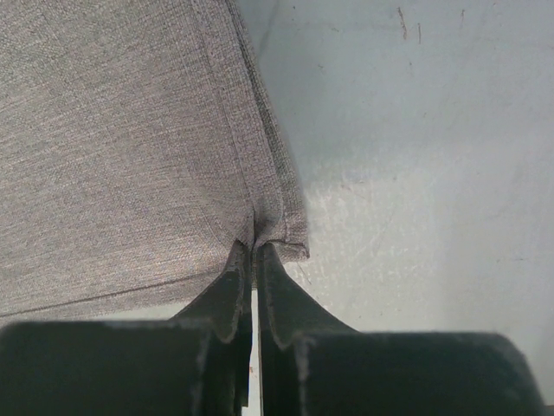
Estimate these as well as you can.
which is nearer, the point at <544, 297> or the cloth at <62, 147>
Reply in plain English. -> That's the cloth at <62, 147>.
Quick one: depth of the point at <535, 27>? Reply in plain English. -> About 122 mm from the camera.
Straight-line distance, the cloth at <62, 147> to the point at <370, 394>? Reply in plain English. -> The distance is about 156 mm.
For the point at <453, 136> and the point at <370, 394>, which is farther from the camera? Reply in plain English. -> The more distant is the point at <453, 136>.
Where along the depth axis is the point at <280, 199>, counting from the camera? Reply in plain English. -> I'd say 155 mm.
